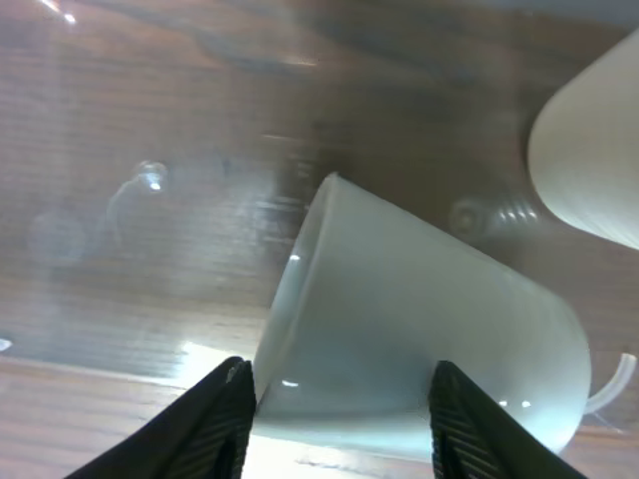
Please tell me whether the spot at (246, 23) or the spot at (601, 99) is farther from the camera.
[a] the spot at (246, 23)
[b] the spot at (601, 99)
a
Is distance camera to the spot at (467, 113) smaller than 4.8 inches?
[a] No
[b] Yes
a
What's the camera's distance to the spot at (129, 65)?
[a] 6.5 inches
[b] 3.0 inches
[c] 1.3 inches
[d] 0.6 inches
a
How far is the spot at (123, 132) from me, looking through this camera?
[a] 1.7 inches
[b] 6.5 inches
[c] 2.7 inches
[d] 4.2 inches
b
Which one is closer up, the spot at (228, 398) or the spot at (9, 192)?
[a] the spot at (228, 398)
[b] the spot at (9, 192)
a
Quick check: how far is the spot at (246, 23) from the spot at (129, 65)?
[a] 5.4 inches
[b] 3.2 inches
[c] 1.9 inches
c
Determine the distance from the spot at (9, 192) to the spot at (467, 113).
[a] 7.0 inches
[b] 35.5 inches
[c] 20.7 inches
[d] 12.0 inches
a
